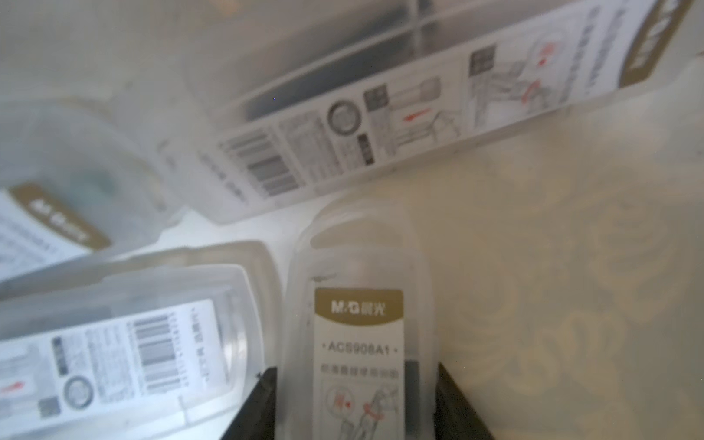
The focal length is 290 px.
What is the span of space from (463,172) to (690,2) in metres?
0.059

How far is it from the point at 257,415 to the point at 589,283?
0.104 meters

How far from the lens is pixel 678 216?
9.1 centimetres

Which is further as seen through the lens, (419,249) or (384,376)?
(419,249)

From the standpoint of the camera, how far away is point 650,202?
9.2 cm

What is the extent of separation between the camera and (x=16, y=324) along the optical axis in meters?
0.087

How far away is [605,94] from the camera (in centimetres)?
9.0

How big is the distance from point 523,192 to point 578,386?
2.35 inches

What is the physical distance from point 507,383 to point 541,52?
0.296 feet

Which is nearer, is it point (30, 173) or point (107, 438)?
point (30, 173)

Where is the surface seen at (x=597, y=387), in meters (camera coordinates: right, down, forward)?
(0.077, 0.049, 0.091)

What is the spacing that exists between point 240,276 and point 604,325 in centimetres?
11.8

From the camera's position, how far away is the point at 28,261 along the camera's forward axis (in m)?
0.078

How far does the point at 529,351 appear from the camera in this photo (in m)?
0.094

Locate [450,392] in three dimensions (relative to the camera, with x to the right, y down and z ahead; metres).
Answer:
(0.024, 0.039, 0.071)

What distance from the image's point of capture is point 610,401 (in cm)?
9.0

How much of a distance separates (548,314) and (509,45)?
7.6 centimetres

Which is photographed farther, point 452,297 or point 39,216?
point 452,297

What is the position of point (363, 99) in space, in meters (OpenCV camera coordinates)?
(0.003, -0.028, 0.074)

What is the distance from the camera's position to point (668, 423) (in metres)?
0.088

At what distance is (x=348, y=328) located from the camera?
74 mm
